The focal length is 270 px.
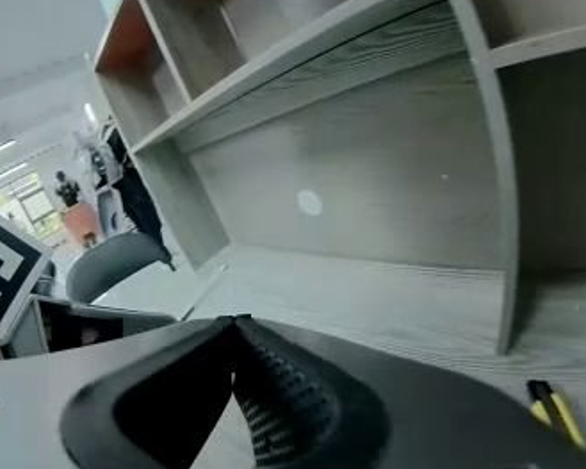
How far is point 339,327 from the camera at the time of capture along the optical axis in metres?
0.38

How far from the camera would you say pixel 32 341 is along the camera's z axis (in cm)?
11.8

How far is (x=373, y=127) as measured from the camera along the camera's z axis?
13.56 inches

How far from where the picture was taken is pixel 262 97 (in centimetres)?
39.1

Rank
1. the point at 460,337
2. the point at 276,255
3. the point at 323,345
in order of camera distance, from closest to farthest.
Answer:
the point at 323,345 → the point at 460,337 → the point at 276,255

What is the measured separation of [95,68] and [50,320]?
1.903 ft

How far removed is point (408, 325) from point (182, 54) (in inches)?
18.84

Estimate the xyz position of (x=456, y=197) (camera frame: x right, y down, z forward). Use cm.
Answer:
(21.6, -4.2, 33.7)

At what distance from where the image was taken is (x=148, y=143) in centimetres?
50.2

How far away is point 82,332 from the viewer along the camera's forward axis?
0.513 ft

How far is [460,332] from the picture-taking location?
301 millimetres

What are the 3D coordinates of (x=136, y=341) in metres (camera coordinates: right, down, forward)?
(-0.051, 0.039, 0.081)

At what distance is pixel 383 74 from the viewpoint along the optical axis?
28.5 cm

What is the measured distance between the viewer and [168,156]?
593 mm

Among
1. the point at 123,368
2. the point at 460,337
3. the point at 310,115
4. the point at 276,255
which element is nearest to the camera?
the point at 123,368

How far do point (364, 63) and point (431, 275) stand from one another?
0.997 feet

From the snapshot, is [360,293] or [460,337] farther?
[360,293]

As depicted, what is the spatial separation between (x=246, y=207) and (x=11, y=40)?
3253 millimetres

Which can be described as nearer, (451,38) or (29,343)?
(29,343)

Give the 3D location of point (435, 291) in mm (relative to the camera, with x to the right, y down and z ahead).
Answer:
(196, 81, 367)

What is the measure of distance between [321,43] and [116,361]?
291mm

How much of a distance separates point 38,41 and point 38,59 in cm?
43.3

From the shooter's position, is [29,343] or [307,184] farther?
[307,184]
